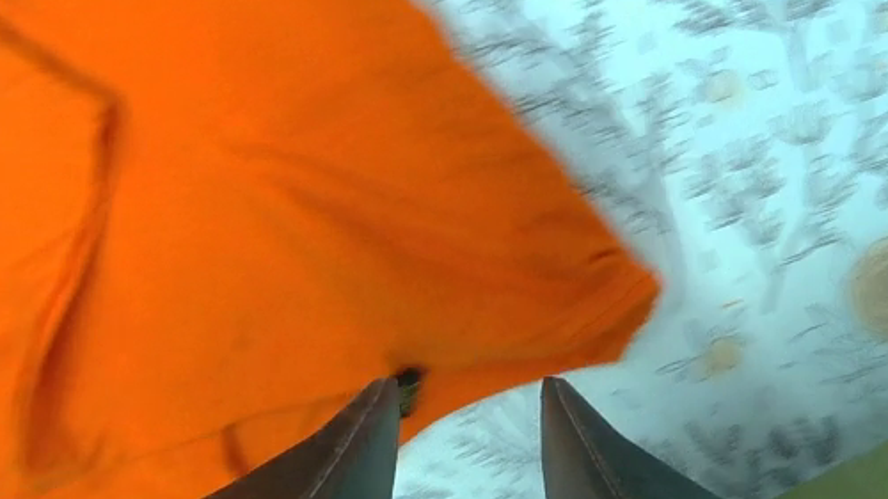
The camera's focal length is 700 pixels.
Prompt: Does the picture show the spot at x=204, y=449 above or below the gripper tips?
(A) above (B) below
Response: B

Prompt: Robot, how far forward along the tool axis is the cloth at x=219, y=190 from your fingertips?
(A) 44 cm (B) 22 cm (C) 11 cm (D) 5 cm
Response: C

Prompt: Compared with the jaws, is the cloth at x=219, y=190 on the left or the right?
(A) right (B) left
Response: B

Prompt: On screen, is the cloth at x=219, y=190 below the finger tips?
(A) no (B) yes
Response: A

